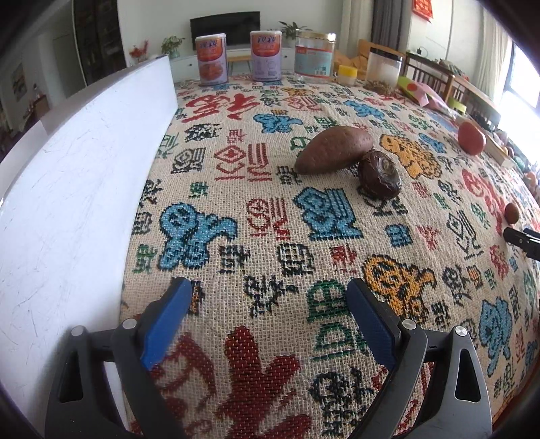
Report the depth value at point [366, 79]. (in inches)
15.3 in.
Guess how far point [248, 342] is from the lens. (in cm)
9.7 cm, roughly.
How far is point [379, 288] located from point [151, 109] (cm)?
27.3 cm
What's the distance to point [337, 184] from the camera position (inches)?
Its depth is about 6.7 in.
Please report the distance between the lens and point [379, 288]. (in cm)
Close to 11.4 cm.
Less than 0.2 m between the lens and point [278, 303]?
yes
